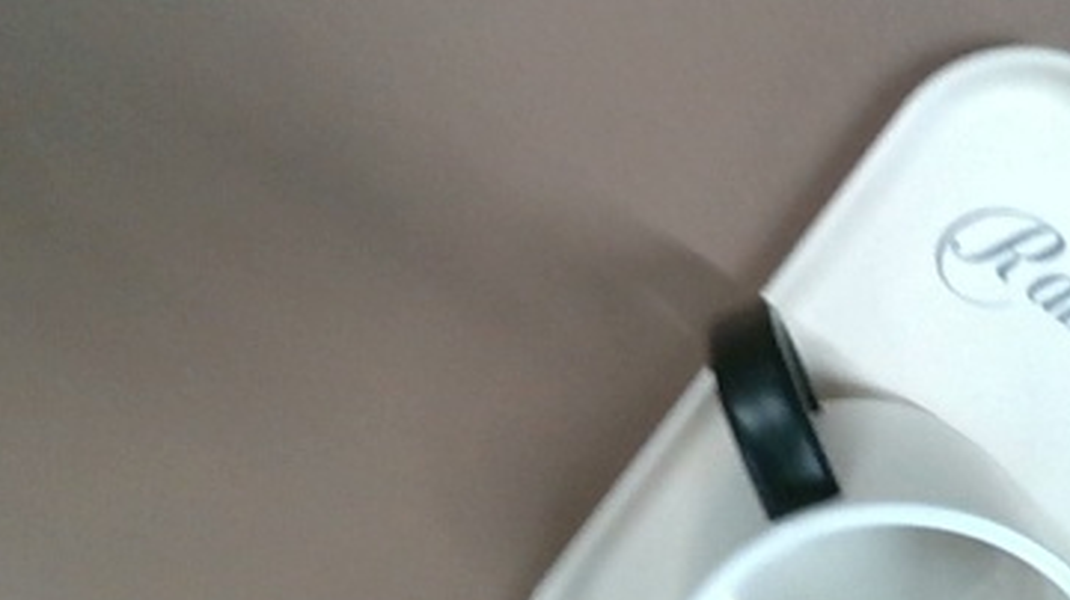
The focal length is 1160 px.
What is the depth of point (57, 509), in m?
0.315
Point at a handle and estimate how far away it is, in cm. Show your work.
Position in the image: (768, 405)
Endpoints: (730, 425), (813, 393)
Span in pixels = √((813 - 730)² + (425 - 393)²) = 89 px
Physical span ≈ 1.8 cm
Distance from the camera = focal length · physical span / span in pixels = 1160 · 1.8 / 89 = 23.5 cm
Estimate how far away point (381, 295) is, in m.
0.300
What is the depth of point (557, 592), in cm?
30.1
